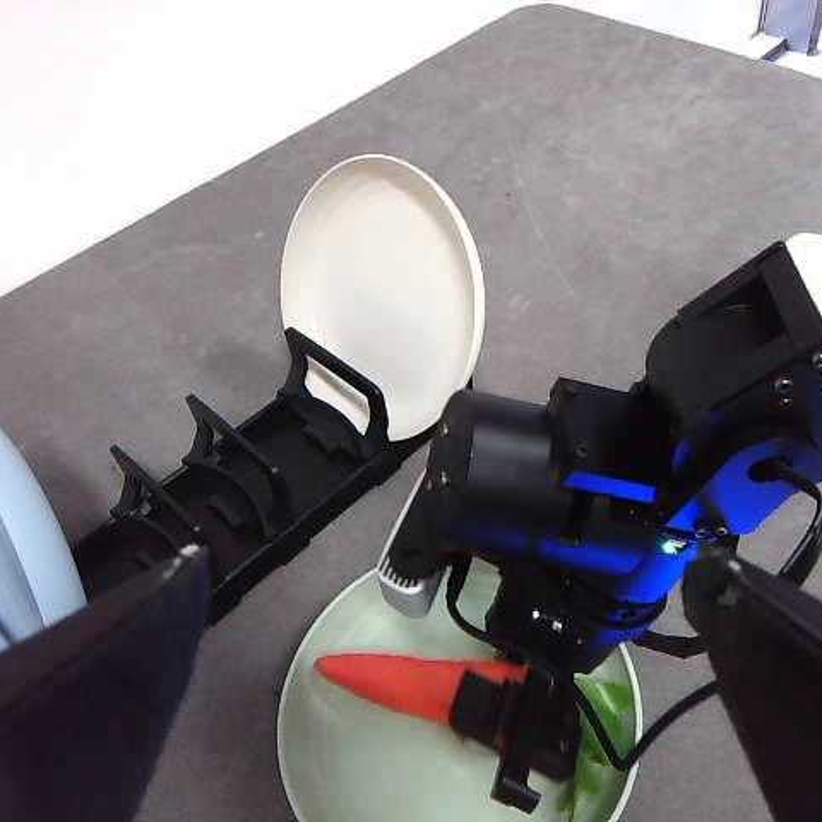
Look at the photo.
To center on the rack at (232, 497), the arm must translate left.
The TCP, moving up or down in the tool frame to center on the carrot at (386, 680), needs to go 0.23 metres down.
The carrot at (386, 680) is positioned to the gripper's left.
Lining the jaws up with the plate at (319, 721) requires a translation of 0.07 metres left and 0.25 metres down.
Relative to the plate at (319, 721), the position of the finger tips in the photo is higher.
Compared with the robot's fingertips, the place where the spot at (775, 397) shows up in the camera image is higher.
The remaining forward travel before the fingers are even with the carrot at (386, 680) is 0.25 metres.
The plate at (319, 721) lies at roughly 0.45 metres from the camera.
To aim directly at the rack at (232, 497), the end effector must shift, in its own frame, down.
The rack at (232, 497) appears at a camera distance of 0.54 metres.
